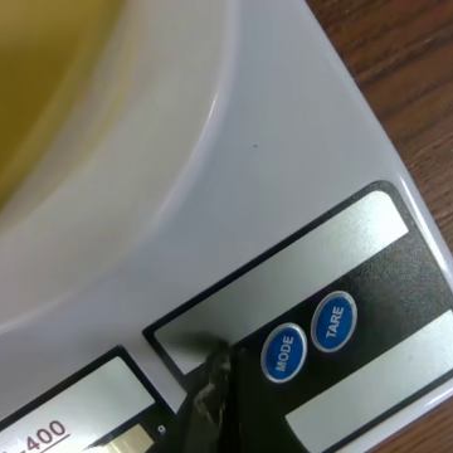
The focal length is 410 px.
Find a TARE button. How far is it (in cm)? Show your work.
Pixel: (332, 320)
Opposite edges: (324, 351), (344, 292)
Size in the image = √((344 - 324)² + (351 - 292)²) = 62 px
Physical size ≈ 1.6 cm
Depth = focal length × physical size / size in the image = 410 × 1.6 / 62 = 10.6 cm
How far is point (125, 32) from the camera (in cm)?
7.7
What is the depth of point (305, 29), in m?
0.094
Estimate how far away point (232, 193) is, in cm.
9.4
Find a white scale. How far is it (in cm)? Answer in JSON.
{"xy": [64, 385], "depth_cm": 9.7}
